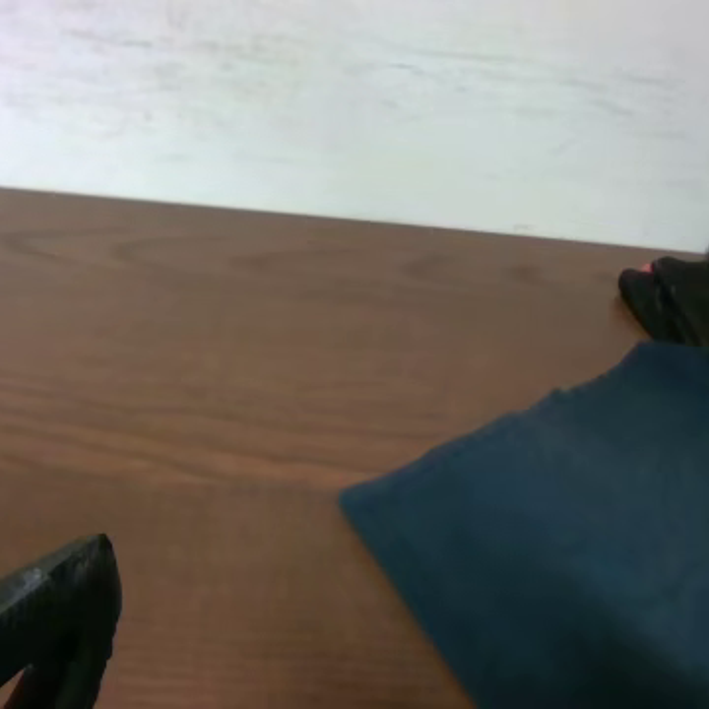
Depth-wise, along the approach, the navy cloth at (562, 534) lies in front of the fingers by seven inches.
